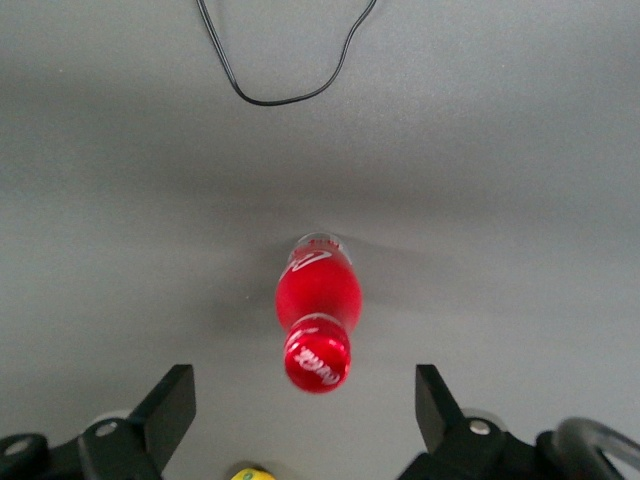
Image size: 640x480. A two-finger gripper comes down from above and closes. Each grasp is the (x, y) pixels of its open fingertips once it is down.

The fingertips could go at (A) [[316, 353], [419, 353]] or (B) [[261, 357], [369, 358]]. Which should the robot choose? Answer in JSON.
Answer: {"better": "B", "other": "finger_hits_object"}

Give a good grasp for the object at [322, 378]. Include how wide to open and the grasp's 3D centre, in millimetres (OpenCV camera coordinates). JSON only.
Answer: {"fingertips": [[263, 334], [368, 333]], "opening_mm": 50, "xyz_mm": [-4, 45, 185]}

